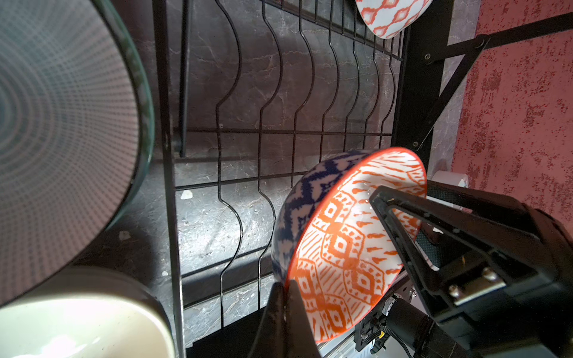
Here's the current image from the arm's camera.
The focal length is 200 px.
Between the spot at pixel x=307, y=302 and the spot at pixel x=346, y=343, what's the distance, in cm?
approximately 31.0 centimetres
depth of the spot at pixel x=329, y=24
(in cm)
approximately 21.1 centimetres
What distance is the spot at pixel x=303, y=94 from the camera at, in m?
approximately 0.209 metres
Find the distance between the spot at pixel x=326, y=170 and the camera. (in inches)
approximately 3.8 inches
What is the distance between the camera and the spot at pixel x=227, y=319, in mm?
approximately 207 millimetres
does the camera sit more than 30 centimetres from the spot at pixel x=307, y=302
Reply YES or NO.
NO
